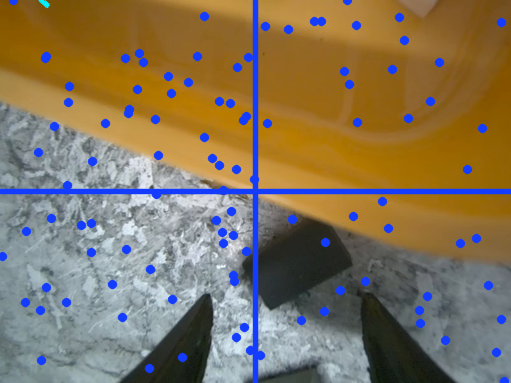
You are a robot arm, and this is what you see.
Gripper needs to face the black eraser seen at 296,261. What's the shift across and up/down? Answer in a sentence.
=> Move 3 mm to the right and 18 mm up.
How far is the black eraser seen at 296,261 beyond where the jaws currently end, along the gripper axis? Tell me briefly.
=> Still 8 mm.
